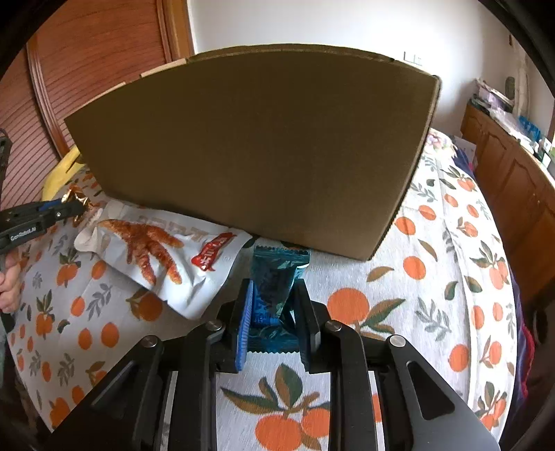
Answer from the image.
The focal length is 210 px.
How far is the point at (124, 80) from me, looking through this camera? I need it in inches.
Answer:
Around 23 inches.
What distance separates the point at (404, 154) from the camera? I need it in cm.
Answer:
Around 7 centimetres.
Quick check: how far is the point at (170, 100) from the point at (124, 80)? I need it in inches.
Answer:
Around 37 inches.
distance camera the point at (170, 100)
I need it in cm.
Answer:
Around 8 centimetres.
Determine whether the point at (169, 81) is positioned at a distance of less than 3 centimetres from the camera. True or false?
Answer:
False.
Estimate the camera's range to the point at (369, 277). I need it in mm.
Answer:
Around 131 millimetres.
